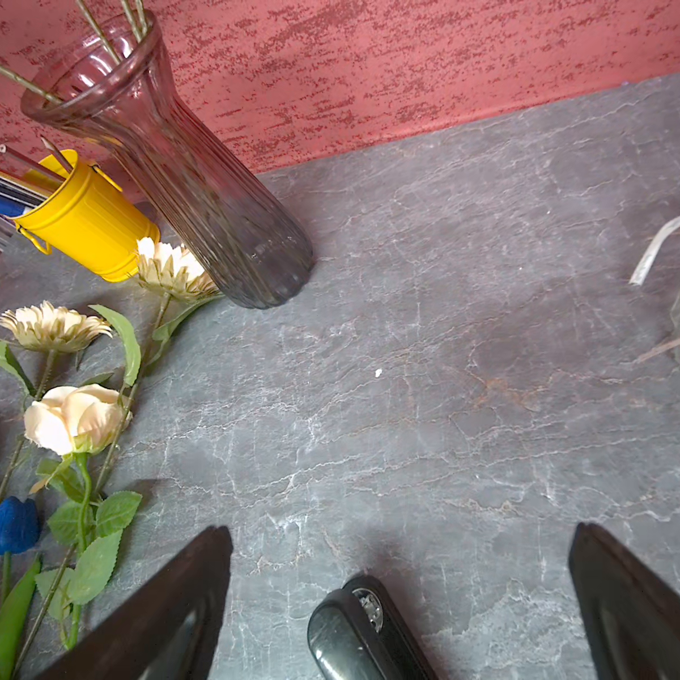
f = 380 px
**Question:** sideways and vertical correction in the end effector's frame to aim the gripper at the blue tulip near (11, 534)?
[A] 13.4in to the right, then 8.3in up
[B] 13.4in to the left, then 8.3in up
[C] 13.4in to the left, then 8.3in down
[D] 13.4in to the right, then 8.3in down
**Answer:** [C]

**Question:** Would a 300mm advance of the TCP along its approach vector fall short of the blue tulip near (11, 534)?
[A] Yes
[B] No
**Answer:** [B]

